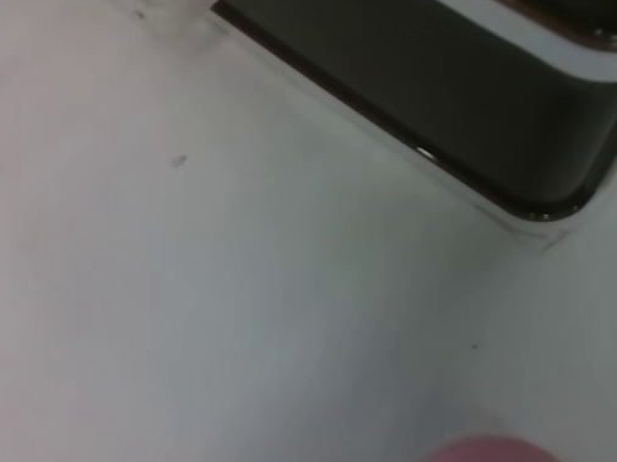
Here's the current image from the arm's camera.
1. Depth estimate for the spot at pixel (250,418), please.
231 mm
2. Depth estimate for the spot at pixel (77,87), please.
287 mm
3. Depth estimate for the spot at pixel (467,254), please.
239 mm
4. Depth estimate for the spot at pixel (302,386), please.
232 mm
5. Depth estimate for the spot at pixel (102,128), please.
278 mm
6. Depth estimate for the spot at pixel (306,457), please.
224 mm
